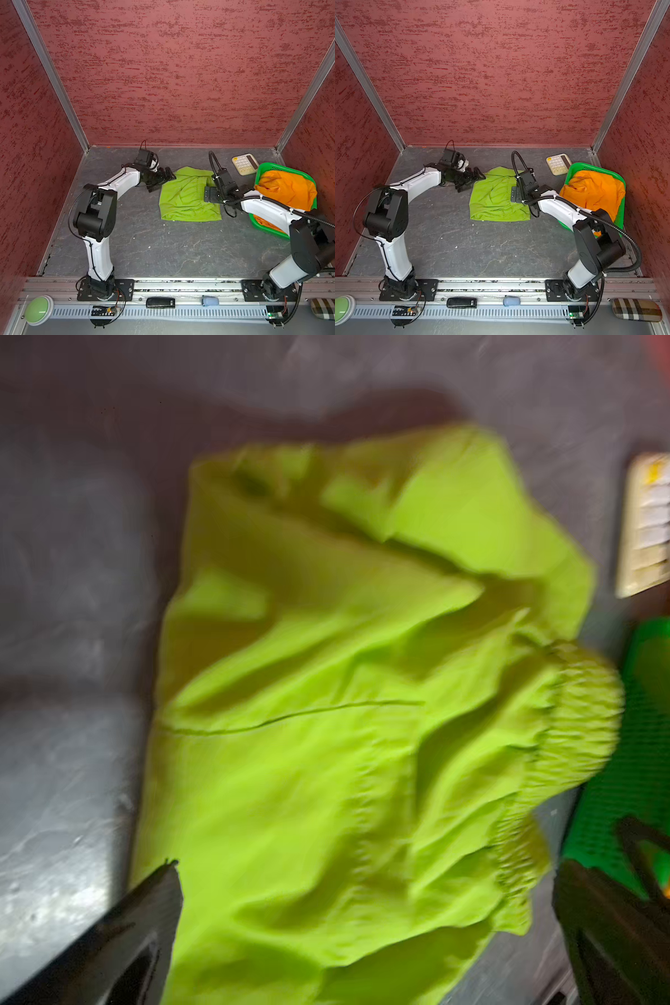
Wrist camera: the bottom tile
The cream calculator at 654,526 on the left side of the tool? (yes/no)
No.
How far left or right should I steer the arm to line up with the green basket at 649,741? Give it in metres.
Right by 0.298 m.
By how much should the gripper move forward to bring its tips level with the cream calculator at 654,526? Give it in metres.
0.335 m.
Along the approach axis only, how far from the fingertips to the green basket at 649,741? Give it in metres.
0.254 m.
